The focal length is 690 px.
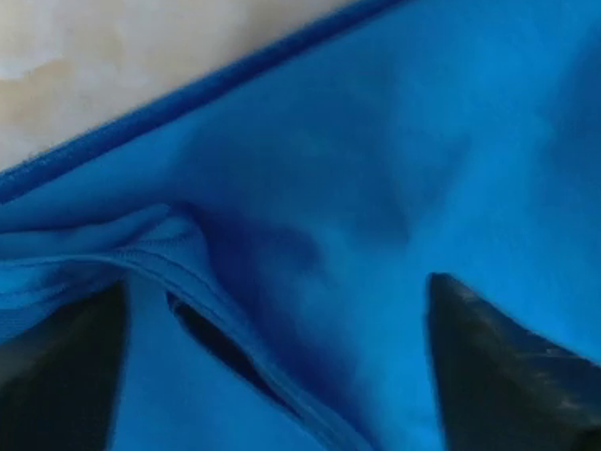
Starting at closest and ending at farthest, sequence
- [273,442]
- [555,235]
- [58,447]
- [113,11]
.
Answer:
[58,447] < [113,11] < [555,235] < [273,442]

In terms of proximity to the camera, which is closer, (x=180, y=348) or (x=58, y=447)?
(x=58, y=447)

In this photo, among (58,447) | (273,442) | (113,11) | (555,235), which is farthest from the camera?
(273,442)

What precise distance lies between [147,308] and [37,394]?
69 mm

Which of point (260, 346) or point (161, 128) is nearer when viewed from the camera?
point (161, 128)

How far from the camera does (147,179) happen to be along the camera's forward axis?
144 millimetres

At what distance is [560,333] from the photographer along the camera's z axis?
0.575 feet

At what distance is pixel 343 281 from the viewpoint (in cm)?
16.3

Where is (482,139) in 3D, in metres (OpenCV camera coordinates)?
(0.039, -0.018, 0.148)

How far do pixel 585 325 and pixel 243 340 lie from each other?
0.086 m

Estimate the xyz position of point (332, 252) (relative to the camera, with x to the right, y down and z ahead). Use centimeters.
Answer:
(0.7, 0.6, 15.9)

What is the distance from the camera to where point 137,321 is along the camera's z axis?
16.2cm

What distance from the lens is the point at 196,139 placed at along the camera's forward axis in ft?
0.465

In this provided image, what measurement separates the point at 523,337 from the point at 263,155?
0.065 metres

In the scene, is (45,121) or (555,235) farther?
(555,235)

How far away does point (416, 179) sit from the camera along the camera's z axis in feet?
0.499

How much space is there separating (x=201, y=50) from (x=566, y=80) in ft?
0.247

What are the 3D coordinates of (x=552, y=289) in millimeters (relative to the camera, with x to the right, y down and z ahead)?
(61, 15, 169)

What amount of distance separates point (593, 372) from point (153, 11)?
0.099 metres

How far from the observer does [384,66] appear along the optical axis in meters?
0.138

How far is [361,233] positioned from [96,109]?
0.210ft

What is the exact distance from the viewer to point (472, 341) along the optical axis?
0.113 metres

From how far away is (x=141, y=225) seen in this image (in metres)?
0.146
